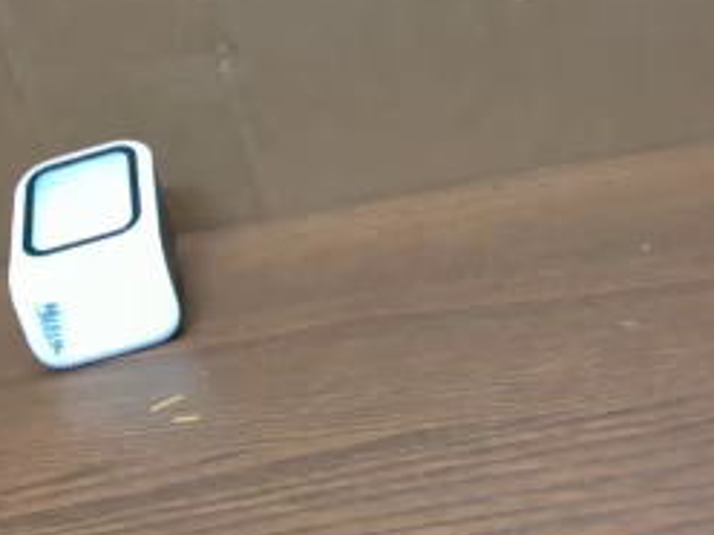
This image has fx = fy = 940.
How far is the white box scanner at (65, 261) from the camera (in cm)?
53.5
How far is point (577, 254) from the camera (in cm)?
51.2
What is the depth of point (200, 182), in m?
0.671
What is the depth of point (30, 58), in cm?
64.8
